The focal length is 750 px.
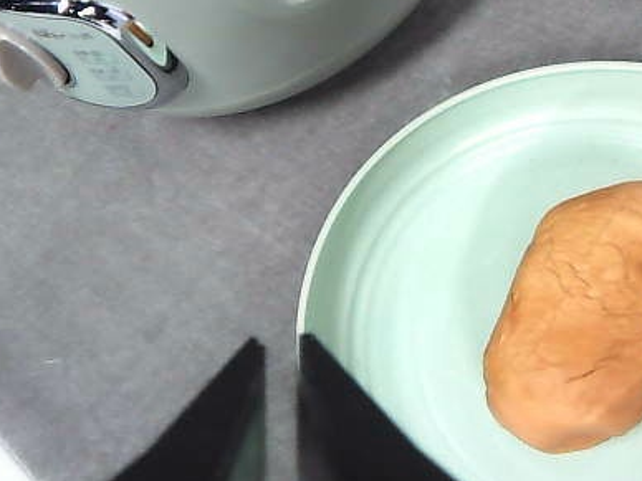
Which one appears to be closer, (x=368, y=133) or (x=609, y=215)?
(x=609, y=215)

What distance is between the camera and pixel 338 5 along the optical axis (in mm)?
281

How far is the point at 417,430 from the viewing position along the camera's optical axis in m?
0.284

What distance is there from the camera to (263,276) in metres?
0.326

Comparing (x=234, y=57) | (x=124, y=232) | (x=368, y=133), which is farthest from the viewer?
(x=124, y=232)

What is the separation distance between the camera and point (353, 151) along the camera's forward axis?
33.0 cm

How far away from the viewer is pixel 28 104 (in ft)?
1.311

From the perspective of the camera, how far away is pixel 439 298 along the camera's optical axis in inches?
11.63

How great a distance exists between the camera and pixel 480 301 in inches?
11.45

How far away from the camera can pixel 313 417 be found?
0.099 m

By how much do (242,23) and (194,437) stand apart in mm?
205

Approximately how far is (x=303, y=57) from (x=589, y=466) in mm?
180

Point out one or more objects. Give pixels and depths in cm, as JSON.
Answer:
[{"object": "steamer", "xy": [232, 4], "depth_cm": 25.8}, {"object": "orange-brown potato", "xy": [599, 314], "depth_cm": 22.4}, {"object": "green plate", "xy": [432, 233], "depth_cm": 30.2}, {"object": "grey tabletop", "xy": [65, 220], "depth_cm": 36.8}]

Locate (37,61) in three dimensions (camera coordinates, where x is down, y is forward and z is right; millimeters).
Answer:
(-70, 284, -111)

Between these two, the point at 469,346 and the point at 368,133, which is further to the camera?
the point at 368,133

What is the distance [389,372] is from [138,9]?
0.536 feet

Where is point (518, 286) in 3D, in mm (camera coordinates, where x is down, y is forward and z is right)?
(14, 238, 61)

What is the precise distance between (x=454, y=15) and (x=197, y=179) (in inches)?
5.49
